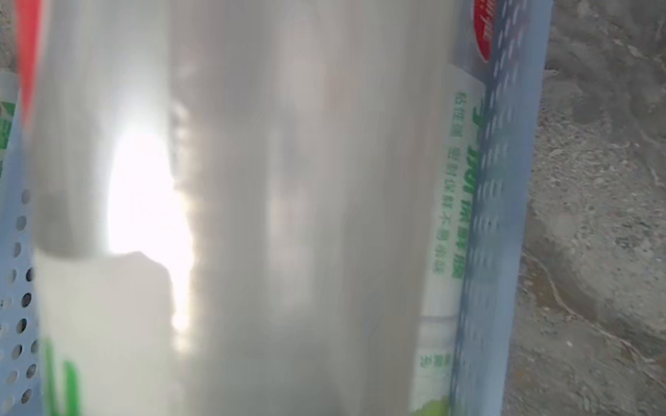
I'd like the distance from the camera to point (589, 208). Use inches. 10.9 in
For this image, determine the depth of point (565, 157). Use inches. 10.9 in
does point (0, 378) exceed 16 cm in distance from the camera yes
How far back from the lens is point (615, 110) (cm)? 27.5 cm
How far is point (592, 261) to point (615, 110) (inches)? 2.8 in
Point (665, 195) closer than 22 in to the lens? yes
